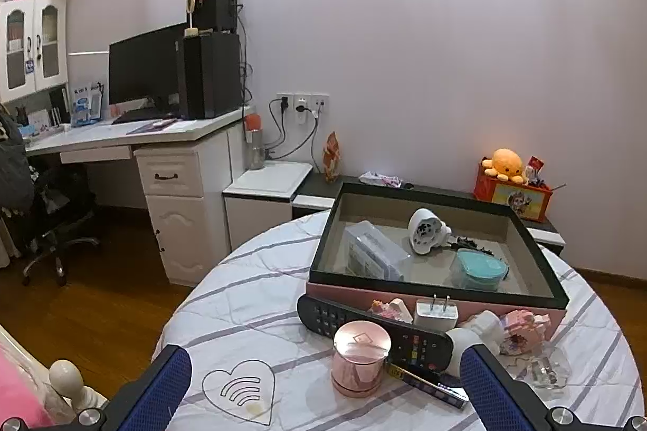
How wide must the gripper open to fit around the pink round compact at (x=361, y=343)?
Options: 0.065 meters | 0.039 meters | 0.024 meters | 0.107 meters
0.039 meters
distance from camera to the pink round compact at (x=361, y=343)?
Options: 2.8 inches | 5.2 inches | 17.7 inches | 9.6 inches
9.6 inches
